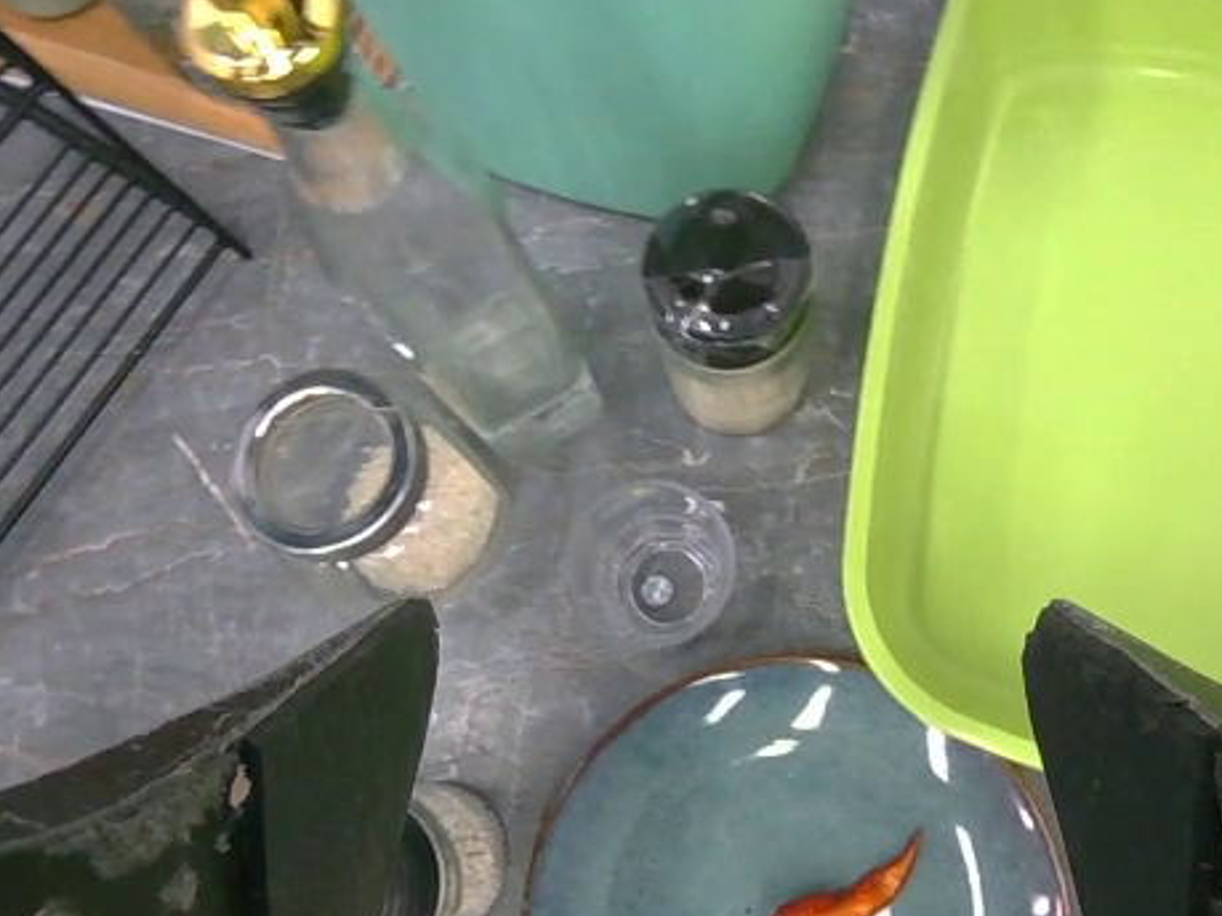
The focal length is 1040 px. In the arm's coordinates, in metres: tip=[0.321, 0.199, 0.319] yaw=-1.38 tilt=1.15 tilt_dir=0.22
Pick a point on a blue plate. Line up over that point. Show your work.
Blue plate: pixel (765, 781)
Spot straight below the gripper: (773, 733)
Error right in the image: about -0.004 m
Error up in the image: about -0.019 m
Image right, in the arm's axes = (cos(yaw), sin(yaw)) = (cos(-1.38), sin(-1.38)) = (0.190, -0.982)
Image up, in the arm's axes = (-sin(yaw), cos(yaw)) = (0.982, 0.190)
Move = error right * image right + error up * image up = -0.004 * (0.190, -0.982) + (-0.019) * (0.982, 0.190) = (-0.019, 0.000) m
Target = tip + move = (0.321, 0.199) + (-0.019, 0.000) = (0.302, 0.199) m
Distance to move = sqrt((-0.019)^2 + 0.000^2) = 0.019 m
Lined up to begin with (within 0.02 m)? 0.019 < 0.02, so yes
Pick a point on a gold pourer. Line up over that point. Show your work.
Gold pourer: pixel (262, 19)
Spot straight below the gripper: (773, 733)
Error right in the image: about -0.101 m
Error up in the image: about 0.138 m
Image right, in the arm's axes = (cos(yaw), sin(yaw)) = (cos(-1.38), sin(-1.38)) = (0.190, -0.982)
Image up, in the arm's axes = (-sin(yaw), cos(yaw)) = (0.982, 0.190)
Move = error right * image right + error up * image up = -0.101 * (0.190, -0.982) + 0.138 * (0.982, 0.190) = (0.116, 0.125) m
Target = tip + move = (0.321, 0.199) + (0.116, 0.125) = (0.437, 0.324) m
Distance to move = sqrt(0.116^2 + 0.125^2) = 0.171 m
Lined up to begin with (within 0.02 m)? 0.171 >= 0.02, so no
